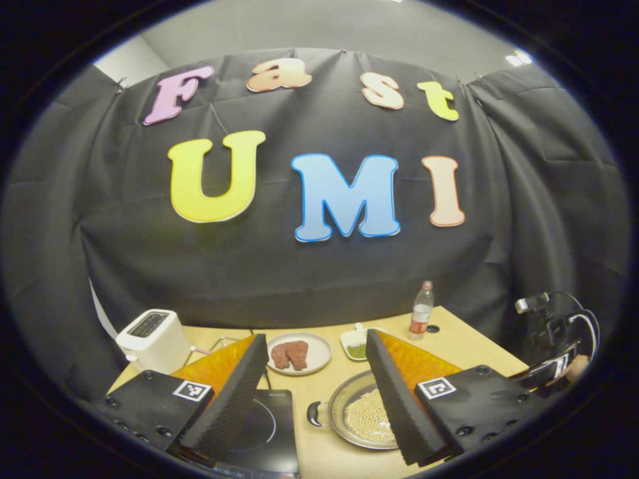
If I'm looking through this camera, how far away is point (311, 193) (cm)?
71.6 centimeters
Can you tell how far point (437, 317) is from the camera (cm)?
70.7 centimeters
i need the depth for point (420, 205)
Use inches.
30.8 inches
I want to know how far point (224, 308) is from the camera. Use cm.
70.5 centimeters
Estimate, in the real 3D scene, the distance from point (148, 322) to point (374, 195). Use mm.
917 millimeters
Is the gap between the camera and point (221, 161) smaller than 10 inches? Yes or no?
no
